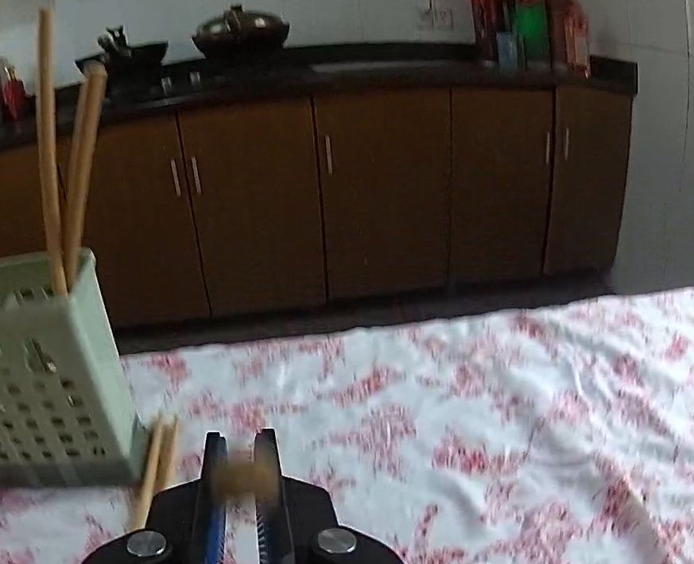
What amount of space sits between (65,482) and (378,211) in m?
1.251

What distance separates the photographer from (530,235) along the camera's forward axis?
156.3 cm

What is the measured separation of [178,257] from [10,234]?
52.7 cm

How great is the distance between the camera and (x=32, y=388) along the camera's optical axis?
21.6 centimetres

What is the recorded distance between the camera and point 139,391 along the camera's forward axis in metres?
0.339

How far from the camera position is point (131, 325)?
4.705ft

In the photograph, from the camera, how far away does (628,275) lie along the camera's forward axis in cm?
161.7

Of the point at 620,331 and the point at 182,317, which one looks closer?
the point at 620,331

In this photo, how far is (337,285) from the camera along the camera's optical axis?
1.511 metres

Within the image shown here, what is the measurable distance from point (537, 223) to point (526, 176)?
0.171 m

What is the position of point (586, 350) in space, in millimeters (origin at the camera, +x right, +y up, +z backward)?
(211, -53, -389)

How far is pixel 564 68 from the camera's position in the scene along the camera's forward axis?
1521mm

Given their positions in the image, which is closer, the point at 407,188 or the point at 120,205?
the point at 120,205

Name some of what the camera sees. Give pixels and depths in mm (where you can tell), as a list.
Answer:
- blurred chopstick (242,477)
- table (599,443): 288 mm
- pale green perforated utensil holder (26,380): 213 mm

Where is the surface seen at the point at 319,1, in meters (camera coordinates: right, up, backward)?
(-0.048, 1.032, -1.600)

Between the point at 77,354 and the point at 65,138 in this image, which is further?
the point at 65,138

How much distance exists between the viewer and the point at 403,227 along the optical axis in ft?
4.806

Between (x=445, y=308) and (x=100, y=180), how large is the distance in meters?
1.115
